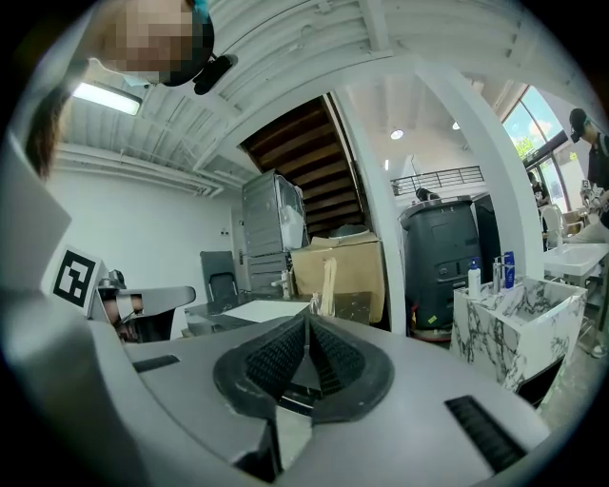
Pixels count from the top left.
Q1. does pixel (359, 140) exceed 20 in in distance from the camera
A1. yes

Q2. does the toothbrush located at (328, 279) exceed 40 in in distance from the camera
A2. no

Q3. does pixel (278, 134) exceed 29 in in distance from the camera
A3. yes

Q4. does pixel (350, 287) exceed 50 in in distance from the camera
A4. no

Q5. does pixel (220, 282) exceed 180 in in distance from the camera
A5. no

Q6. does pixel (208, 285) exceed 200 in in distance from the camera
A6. no

